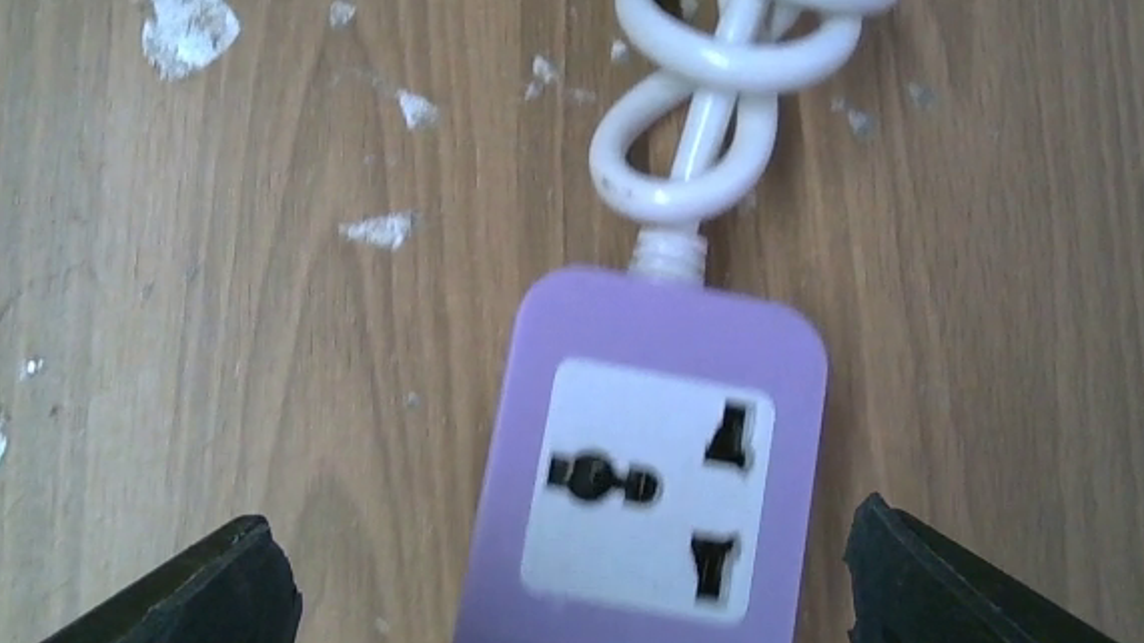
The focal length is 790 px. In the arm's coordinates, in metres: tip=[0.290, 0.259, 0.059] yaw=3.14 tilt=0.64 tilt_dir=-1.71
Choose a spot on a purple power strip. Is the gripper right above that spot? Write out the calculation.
Purple power strip: at (656, 495)
Where the gripper would land: (560, 537)
Error right in the image ≈ 0.014 m
Error up in the image ≈ 0.005 m
Image right, in the arm's axes = (cos(yaw), sin(yaw)) = (cos(3.14), sin(3.14)) = (-1.000, 0.002)
Image up, in the arm's axes = (-sin(yaw), cos(yaw)) = (-0.002, -1.000)
Move = error right × image right + error up × image up = 0.014 × (-1.000, 0.002) + 0.005 × (-0.002, -1.000) = (-0.014, -0.005) m
New position = tip + move = (0.290, 0.259) + (-0.014, -0.005) = (0.276, 0.254) m
Distance to move = √((-0.014)² + (-0.005)²) = 0.015 m
Lined up (within 0.02 m)? 0.015 < 0.02, so yes
